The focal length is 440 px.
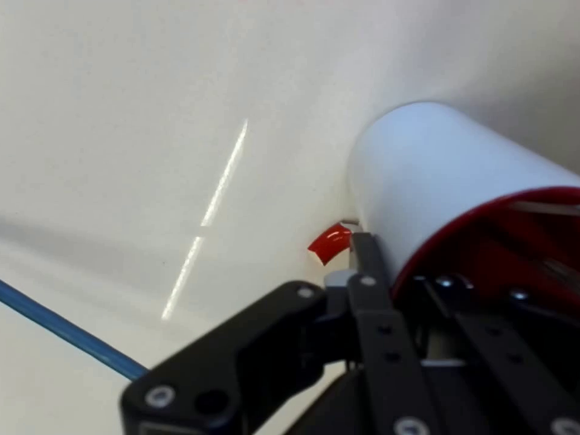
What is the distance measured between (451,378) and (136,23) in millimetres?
190

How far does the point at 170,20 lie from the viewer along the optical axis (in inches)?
7.83

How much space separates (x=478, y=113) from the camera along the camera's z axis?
0.750ft

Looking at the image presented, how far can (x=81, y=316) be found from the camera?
287mm

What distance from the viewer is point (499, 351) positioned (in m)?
0.090

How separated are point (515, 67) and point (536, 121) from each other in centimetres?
3.4

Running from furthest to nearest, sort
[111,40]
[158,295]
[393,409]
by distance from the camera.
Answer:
[158,295] > [111,40] > [393,409]

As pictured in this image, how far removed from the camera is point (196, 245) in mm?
263

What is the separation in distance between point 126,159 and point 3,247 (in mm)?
95

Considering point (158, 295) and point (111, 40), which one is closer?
point (111, 40)

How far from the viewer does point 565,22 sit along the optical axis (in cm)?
20.7

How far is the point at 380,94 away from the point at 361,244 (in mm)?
98

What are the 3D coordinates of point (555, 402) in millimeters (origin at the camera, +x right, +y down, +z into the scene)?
(44, 31, 73)

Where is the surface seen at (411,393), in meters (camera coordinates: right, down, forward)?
(0.021, 0.030, 0.076)

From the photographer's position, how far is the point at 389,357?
0.088 meters

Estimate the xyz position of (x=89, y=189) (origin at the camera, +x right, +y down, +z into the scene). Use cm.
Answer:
(-10.7, -1.5, 24.0)

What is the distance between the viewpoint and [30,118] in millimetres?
219

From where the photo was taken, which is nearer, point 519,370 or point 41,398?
point 519,370

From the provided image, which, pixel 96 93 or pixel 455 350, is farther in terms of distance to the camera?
pixel 96 93

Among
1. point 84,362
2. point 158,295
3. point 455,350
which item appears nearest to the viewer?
point 455,350

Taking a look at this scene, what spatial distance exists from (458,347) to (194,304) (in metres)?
0.212

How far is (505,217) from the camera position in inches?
8.05

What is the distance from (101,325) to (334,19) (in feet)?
0.766
